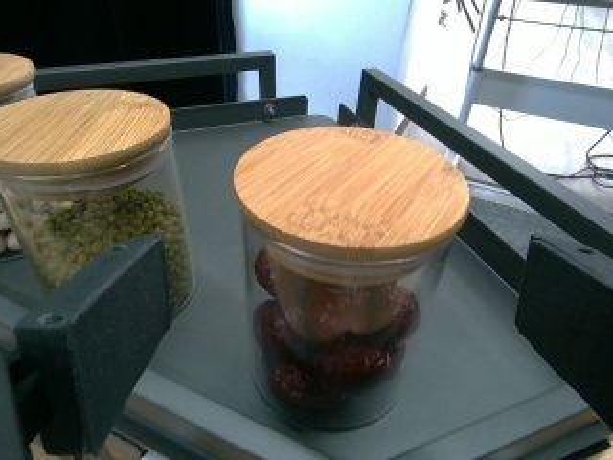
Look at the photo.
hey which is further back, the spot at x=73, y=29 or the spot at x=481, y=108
spot at x=481, y=108
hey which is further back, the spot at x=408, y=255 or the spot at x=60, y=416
spot at x=408, y=255
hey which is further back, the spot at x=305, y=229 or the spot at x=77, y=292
spot at x=305, y=229
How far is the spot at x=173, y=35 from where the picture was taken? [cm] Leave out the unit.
126.7
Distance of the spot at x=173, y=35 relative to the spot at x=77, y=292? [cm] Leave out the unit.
139.2
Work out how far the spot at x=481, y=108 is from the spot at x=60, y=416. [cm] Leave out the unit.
205.5
